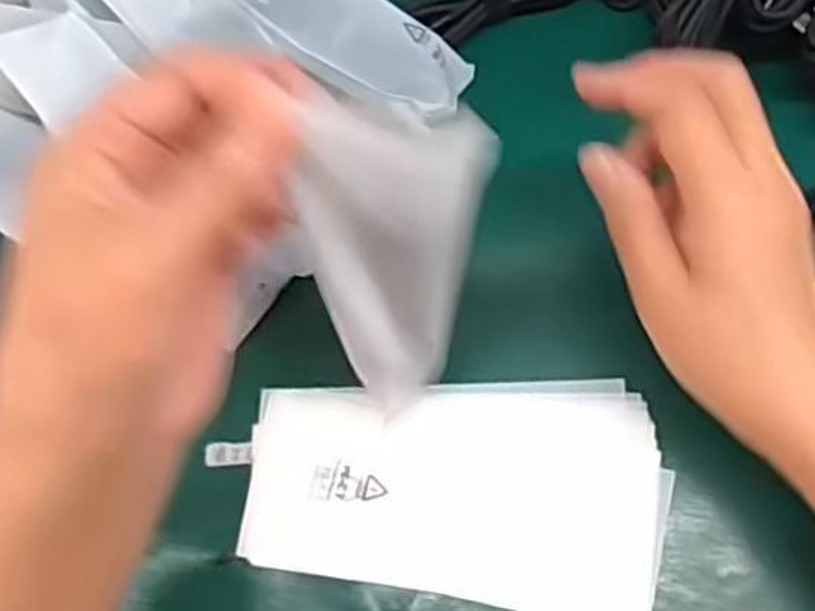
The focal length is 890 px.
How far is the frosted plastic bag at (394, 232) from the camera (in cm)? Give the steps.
Edges: (418, 120), (381, 407)
True size: about 9.6 cm
Size in pixels = sqrt((418 - 381)^2 + (407 - 120)^2) = 289 px
Depth = focal length * true size / size in pixels = 890 * 9.6 / 289 = 29.6 cm
